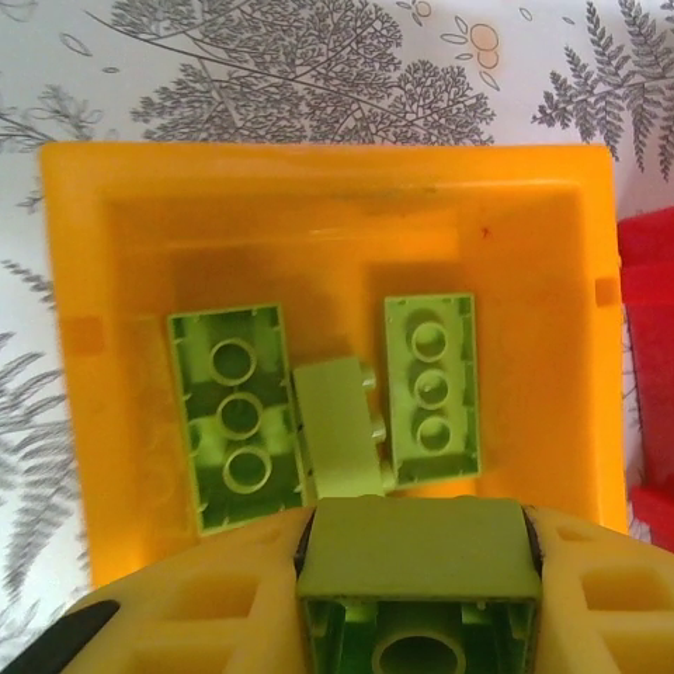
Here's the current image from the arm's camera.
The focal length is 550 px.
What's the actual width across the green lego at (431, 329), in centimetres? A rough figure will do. Somewhere near 3 cm.
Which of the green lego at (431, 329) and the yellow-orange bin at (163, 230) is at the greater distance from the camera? That's the green lego.
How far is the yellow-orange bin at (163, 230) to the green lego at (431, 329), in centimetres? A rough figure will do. Close to 9 cm.
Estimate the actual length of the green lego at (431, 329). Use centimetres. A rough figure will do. It measures roughly 6 cm.
